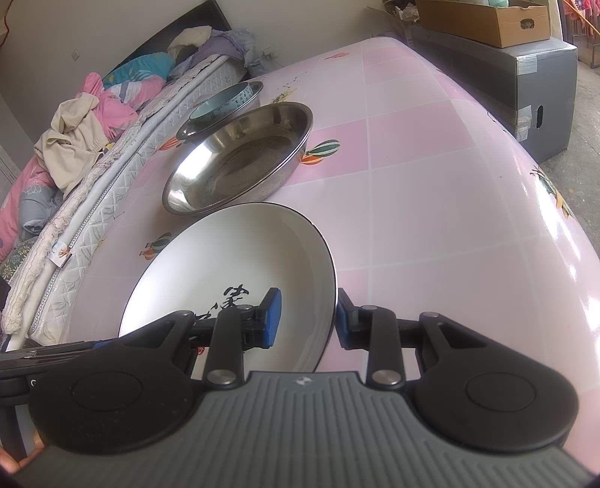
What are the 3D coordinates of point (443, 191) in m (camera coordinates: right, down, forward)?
(0.107, -0.030, 0.194)

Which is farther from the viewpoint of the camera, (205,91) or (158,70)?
(158,70)

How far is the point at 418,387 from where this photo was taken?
0.05 metres

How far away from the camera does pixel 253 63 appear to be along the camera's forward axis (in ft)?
4.90

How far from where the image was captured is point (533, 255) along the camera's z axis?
13.2 cm

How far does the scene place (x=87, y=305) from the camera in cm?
29.6

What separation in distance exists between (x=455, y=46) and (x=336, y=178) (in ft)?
2.58

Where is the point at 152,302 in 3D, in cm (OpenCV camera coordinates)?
(-11.9, 5.7, 19.4)

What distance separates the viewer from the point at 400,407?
4.5 centimetres

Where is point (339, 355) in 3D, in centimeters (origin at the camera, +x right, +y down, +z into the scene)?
(1.9, 6.6, 13.7)

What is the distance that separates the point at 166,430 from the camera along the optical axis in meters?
0.04

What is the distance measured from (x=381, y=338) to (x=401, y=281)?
9.9 cm

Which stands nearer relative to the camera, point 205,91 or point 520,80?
point 520,80

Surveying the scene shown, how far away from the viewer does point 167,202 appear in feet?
0.94

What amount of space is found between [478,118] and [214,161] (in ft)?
1.08

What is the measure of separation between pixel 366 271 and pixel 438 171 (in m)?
0.11

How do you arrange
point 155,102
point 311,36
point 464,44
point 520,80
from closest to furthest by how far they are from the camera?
point 520,80 → point 464,44 → point 155,102 → point 311,36

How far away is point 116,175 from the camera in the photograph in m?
0.72

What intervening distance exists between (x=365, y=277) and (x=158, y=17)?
7.685 ft

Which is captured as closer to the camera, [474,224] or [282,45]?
[474,224]

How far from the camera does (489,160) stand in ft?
0.63

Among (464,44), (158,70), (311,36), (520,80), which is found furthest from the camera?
(311,36)

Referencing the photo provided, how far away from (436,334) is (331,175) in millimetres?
206
